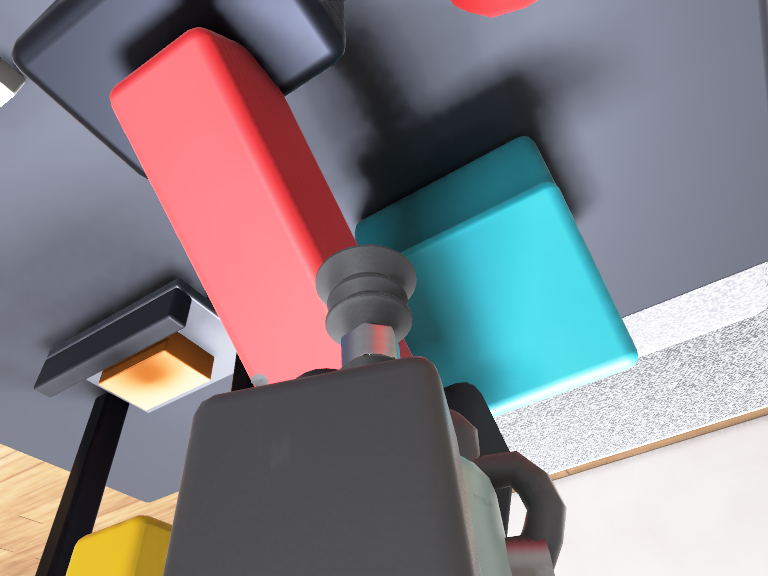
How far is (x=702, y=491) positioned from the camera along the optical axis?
2504 millimetres

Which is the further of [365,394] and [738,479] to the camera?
[738,479]

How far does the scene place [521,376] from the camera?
31.8 cm

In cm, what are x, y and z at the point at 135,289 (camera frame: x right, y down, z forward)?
(-22.7, 0.1, 50.2)

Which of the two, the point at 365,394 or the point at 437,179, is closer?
the point at 365,394

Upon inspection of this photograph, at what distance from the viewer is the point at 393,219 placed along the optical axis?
432mm

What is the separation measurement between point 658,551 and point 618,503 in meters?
0.259

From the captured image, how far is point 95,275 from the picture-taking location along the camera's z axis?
19.14 inches

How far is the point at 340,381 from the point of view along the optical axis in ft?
0.217

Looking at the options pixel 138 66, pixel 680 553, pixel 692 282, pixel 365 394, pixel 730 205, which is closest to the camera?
pixel 365 394

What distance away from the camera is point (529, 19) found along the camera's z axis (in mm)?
356

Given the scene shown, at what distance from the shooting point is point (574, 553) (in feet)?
8.637

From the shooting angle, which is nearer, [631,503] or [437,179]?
[437,179]

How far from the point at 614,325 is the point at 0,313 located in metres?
0.527

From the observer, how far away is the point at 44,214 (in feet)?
1.431

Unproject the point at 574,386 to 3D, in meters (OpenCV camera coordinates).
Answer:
(0.107, 0.056, 0.310)

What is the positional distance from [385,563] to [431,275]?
30.2cm

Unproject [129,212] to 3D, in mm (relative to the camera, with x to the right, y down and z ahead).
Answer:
(-204, -61, 441)

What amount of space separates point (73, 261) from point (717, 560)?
2770 mm

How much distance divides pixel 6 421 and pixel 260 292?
574mm

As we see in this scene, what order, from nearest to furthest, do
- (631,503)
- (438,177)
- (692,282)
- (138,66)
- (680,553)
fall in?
(138,66) < (438,177) < (692,282) < (680,553) < (631,503)

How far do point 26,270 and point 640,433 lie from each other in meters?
0.961

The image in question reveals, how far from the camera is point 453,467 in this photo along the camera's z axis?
0.058 meters
